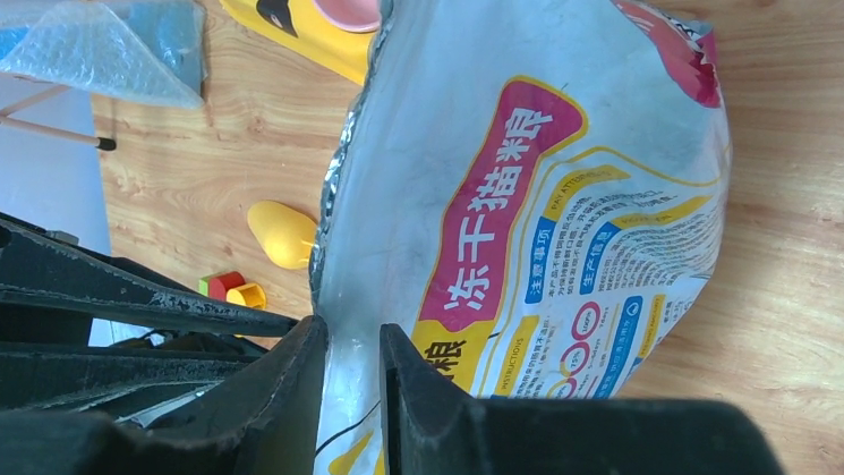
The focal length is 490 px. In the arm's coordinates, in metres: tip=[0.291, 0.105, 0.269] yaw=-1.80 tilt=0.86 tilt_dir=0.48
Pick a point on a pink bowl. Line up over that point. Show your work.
Pink bowl: at (349, 22)
Going straight down, the gripper lands at: (350, 328)
Offset right in the image ~ -0.176 m
Offset up in the image ~ 0.144 m
Image right, in the arm's axes = (cos(yaw), sin(yaw)) = (cos(-1.80), sin(-1.80)) = (-0.227, -0.974)
Image up, in the arm's axes = (-sin(yaw), cos(yaw)) = (0.974, -0.227)
Move = offset right * image right + offset up * image up = -0.176 * (-0.227, -0.974) + 0.144 * (0.974, -0.227) = (0.180, 0.139) m
Goal = tip + move = (0.291, 0.105) + (0.180, 0.139) = (0.471, 0.244) m
Distance to move = sqrt(0.180**2 + 0.139**2) = 0.227 m
Already lined up (within 0.02 m)? 0.227 >= 0.02, so no
